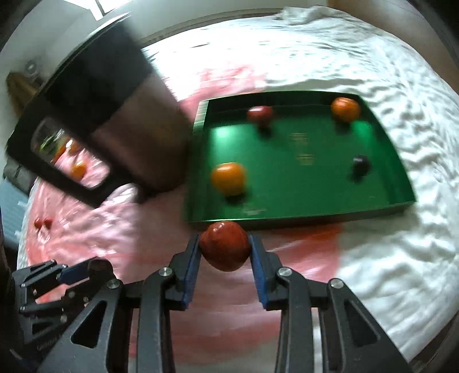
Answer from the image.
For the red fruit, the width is 3 cm.
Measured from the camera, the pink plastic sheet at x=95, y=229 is 23 cm away.
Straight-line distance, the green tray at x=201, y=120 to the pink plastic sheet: 25 cm.
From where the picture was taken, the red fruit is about 10 cm away.
